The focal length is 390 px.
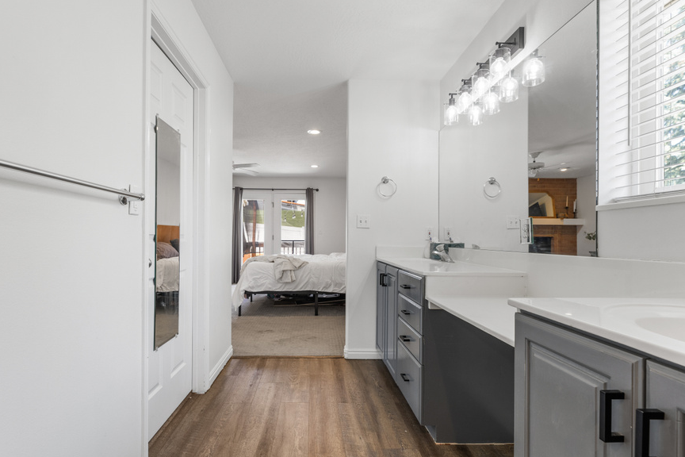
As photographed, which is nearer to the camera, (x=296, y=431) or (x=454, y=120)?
(x=296, y=431)

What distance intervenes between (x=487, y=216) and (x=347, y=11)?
154 cm

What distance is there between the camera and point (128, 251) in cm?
148

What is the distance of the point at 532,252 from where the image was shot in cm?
205

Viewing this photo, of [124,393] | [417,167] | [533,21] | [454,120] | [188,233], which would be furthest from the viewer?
[417,167]

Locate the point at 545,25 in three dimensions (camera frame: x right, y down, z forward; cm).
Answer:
(99, -99, 196)

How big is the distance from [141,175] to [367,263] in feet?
6.94

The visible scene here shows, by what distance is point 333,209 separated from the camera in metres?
8.91

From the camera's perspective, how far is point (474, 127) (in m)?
2.76

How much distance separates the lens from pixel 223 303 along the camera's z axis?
309cm

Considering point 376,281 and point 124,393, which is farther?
point 376,281

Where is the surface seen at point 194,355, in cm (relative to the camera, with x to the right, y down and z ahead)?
(-96, 82, 249)

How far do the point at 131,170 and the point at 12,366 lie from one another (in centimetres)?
83

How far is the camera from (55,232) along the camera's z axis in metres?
1.05

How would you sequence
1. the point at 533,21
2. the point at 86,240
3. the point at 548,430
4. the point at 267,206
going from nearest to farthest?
the point at 548,430 < the point at 86,240 < the point at 533,21 < the point at 267,206

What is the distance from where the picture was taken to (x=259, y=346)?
12.0ft

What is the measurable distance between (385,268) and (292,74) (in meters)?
1.78

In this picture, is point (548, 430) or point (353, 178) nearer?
point (548, 430)

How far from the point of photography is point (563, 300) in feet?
3.58

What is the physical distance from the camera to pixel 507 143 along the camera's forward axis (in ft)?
7.69

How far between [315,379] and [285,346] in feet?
2.96

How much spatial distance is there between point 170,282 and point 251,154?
450 cm

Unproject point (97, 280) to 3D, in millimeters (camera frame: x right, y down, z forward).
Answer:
(-809, 171, 1255)
